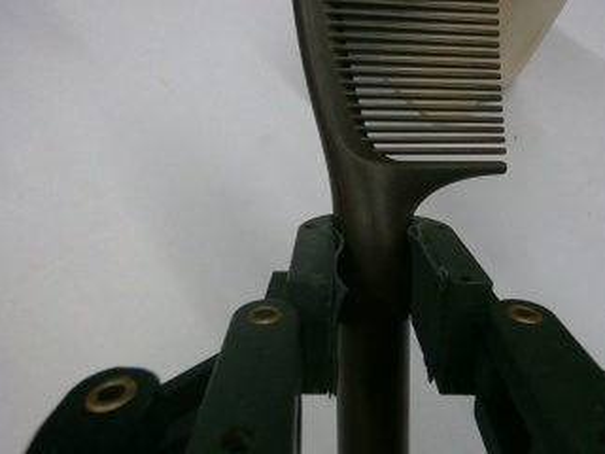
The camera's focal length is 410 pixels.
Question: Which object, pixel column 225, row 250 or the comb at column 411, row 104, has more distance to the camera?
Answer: pixel column 225, row 250

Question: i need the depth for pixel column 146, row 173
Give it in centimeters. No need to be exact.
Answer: roughly 24 cm

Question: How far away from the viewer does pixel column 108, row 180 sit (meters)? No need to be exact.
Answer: roughly 0.24 m

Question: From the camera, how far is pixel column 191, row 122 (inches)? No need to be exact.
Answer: roughly 10 in

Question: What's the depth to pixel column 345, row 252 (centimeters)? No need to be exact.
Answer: roughly 8 cm

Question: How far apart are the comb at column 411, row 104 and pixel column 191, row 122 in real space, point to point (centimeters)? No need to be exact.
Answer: roughly 20 cm

